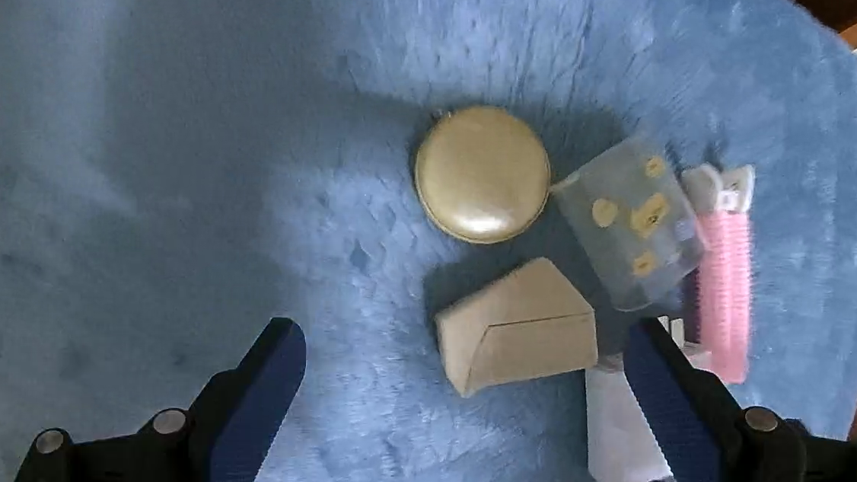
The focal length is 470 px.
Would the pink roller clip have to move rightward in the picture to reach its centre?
no
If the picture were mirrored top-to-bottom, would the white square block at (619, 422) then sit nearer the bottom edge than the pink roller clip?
no
